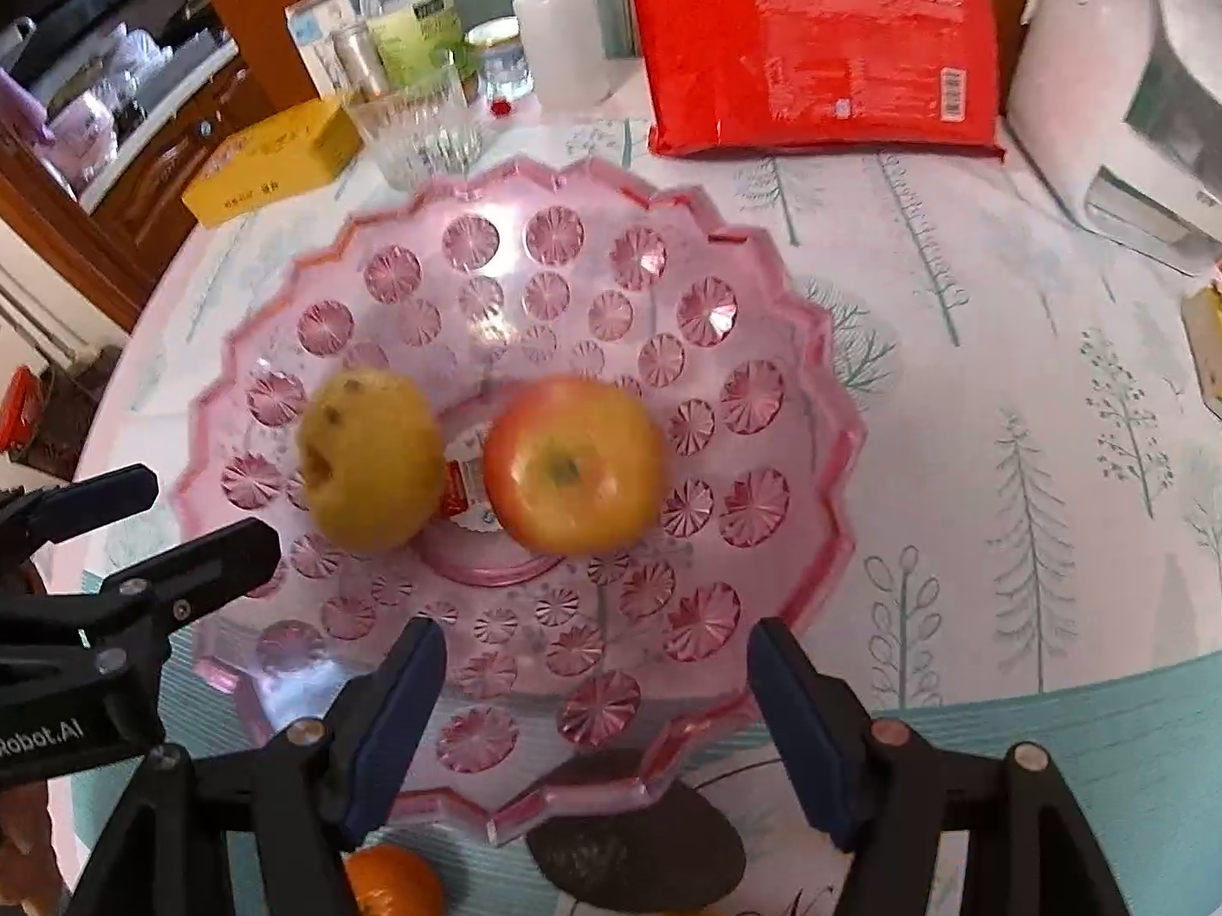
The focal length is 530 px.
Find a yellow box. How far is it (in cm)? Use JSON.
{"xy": [293, 152], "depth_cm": 32.0}
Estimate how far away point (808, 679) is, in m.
0.08
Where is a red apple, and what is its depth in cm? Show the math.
Location: (572, 454)
Opposite edges: (484, 465), (665, 465)
Size in pixels = 665 − 484 = 181 px
Physical size ≈ 6.4 cm
Distance = focal length × physical size / size in pixels = 530 × 6.4 / 181 = 18.7 cm
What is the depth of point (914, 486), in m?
0.21
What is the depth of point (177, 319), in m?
0.33
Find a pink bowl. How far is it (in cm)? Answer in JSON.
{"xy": [524, 270], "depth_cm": 24.2}
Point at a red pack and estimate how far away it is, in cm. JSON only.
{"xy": [817, 59], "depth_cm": 22.2}
